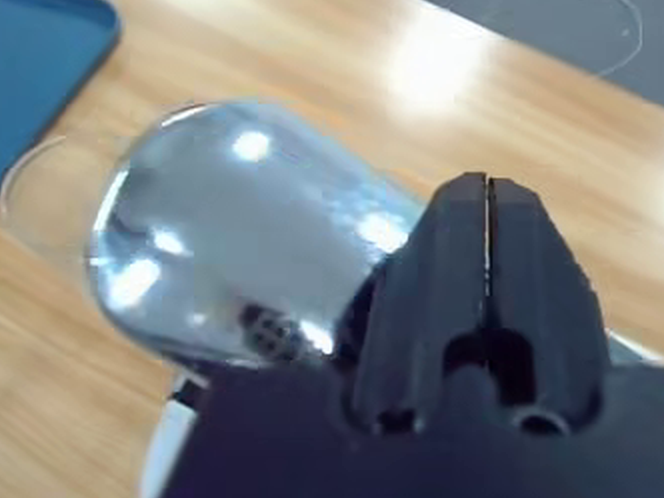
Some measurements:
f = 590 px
<question>Which one is less deep in the scene, the surface at (319, 1) or the surface at (425, 161)?</question>
<answer>Should be the surface at (425, 161).</answer>
<question>Distance between the surface at (499, 135) and the surface at (41, 79) please</question>
<answer>Roughly 33.2 centimetres.</answer>
<question>Give me the depth of the surface at (499, 135).</question>
<answer>44.0 centimetres.</answer>
<question>How far into the scene is the surface at (13, 267), counting from the camera?</question>
<answer>That's 40.4 centimetres.</answer>
<question>i need the depth for the surface at (477, 13)</question>
<answer>Its depth is about 156.6 centimetres.</answer>
<question>depth from camera for the surface at (181, 65)</question>
<answer>48.2 centimetres from the camera.</answer>
<question>camera to the surface at (41, 79) distance pls</question>
<answer>The surface at (41, 79) sits about 47.4 centimetres away.</answer>
<question>How far apart are the surface at (425, 161) and the surface at (13, 267) in real space, point to point?</question>
<answer>Somewhere around 26.4 centimetres.</answer>
